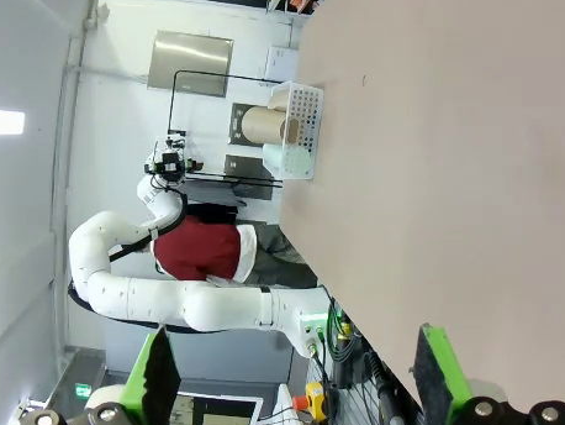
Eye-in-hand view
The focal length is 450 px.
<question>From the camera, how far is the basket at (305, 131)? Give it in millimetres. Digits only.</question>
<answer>941</answer>
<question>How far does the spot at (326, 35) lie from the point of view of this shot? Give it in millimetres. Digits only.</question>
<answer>924</answer>
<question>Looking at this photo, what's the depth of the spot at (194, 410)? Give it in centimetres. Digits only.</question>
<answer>118</answer>
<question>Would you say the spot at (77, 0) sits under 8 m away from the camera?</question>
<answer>Yep</answer>
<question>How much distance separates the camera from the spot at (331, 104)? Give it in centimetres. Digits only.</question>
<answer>85</answer>
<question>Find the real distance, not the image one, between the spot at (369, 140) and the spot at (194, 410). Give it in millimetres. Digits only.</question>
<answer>942</answer>
